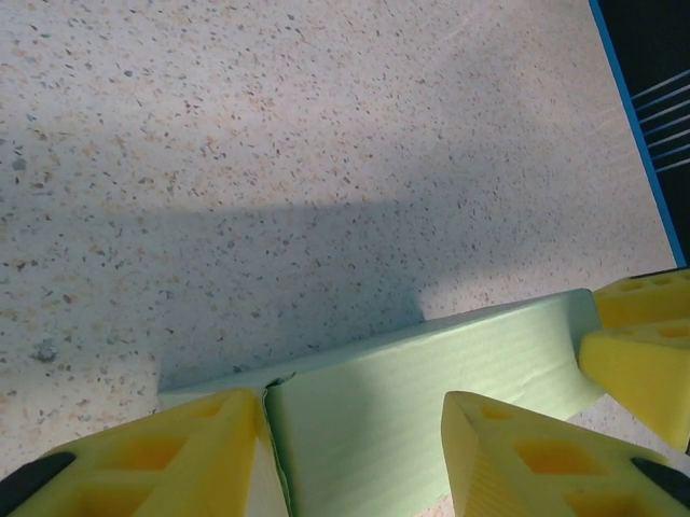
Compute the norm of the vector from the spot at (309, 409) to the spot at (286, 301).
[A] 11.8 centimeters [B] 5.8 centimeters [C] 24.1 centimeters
A
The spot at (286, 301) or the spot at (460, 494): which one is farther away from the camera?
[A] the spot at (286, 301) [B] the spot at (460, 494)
A
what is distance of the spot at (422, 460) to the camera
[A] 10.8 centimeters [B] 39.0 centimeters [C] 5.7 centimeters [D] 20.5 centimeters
A
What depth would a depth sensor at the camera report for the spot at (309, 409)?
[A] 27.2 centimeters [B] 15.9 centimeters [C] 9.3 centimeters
C
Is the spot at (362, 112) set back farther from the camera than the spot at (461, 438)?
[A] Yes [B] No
A
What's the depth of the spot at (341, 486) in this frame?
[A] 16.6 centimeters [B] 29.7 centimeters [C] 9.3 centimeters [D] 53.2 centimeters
C
